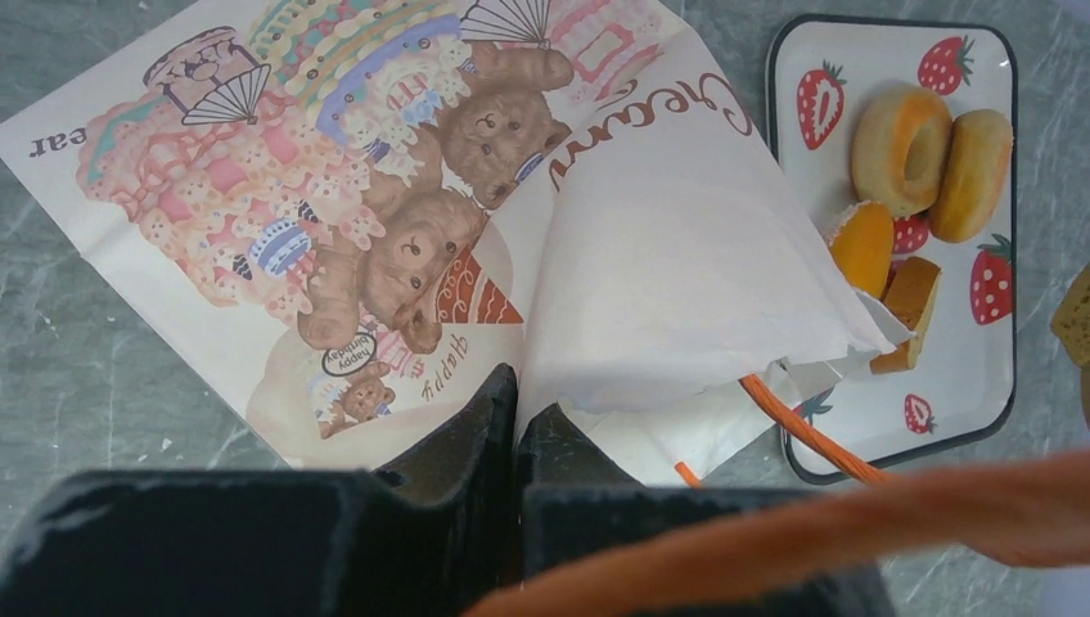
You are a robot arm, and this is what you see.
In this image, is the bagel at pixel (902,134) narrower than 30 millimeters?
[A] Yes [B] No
[B] No
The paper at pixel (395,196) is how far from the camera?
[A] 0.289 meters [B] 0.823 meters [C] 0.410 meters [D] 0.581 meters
[A] 0.289 meters
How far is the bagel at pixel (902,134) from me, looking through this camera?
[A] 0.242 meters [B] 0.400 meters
[B] 0.400 meters
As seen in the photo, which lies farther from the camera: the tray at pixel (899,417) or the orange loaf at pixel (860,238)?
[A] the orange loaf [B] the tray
[B] the tray
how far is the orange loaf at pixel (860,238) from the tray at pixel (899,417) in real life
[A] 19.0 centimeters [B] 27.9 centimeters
[A] 19.0 centimeters
